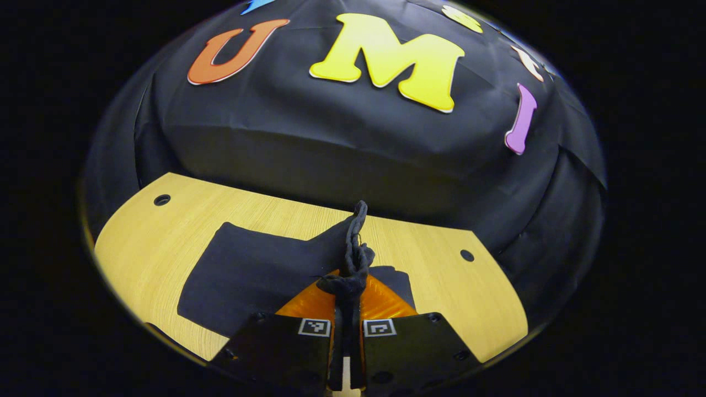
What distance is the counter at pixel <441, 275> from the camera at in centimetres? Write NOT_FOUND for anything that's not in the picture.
About 33.4 cm.

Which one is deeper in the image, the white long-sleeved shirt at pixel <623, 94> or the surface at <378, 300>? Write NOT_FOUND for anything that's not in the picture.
NOT_FOUND

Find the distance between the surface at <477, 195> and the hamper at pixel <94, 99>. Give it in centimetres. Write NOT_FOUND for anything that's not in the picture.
NOT_FOUND

